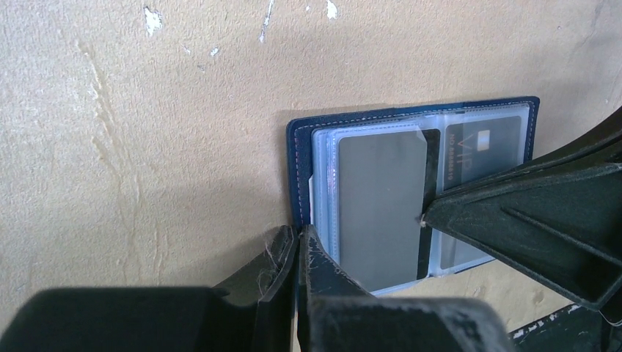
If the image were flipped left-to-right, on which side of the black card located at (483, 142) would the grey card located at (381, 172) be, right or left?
Right.

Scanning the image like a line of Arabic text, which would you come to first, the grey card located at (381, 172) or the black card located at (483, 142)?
The black card.

